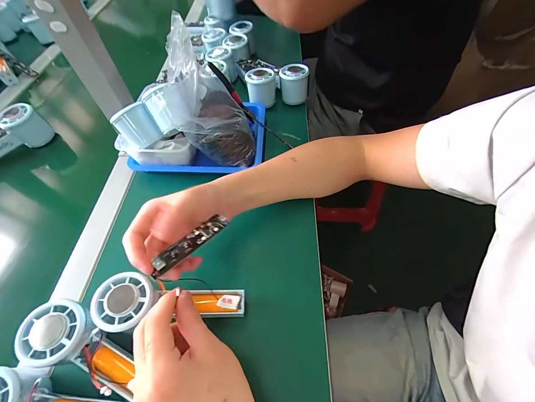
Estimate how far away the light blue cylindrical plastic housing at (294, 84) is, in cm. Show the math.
Edge pixels: (294, 63), (294, 105)
True size ≈ 8.5 cm
Size in pixels = 105 - 63 = 42 px
Focal length ≈ 250 px
Distance = focal length * true size / size in pixels = 250 * 8.5 / 42 = 50.6 cm
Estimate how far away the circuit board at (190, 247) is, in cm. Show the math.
Edge pixels: (150, 275), (227, 220)
True size ≈ 9.6 cm
Size in pixels = sqrt((227 - 150)^2 + (275 - 220)^2) = 95 px
Distance = focal length * true size / size in pixels = 250 * 9.6 / 95 = 25.3 cm
